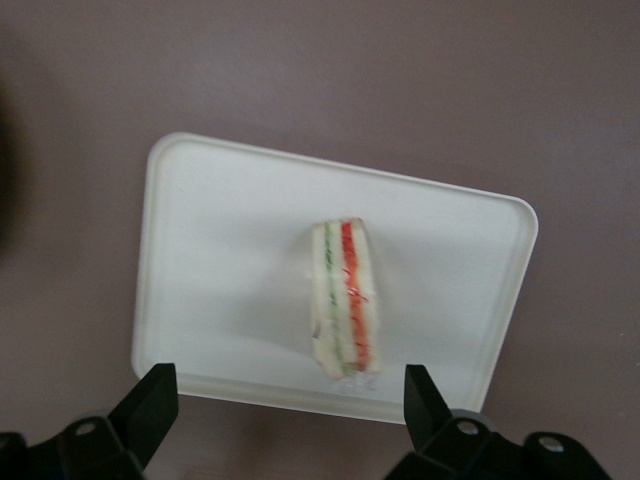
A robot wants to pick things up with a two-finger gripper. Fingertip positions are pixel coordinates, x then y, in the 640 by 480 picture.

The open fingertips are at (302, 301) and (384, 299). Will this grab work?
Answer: Yes

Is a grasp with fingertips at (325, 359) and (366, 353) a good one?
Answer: No

